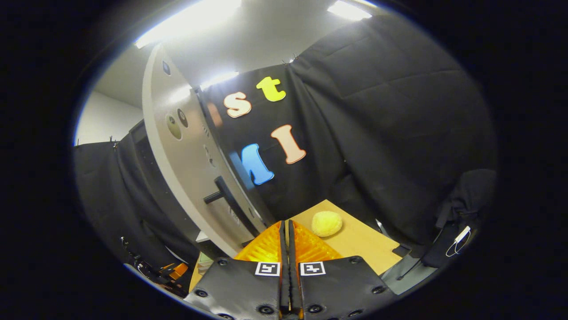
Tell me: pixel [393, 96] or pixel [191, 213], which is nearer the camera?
pixel [191, 213]
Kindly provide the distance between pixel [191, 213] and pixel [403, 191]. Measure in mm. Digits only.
1014
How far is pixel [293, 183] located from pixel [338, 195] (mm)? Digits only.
409
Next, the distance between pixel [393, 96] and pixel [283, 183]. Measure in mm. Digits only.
972
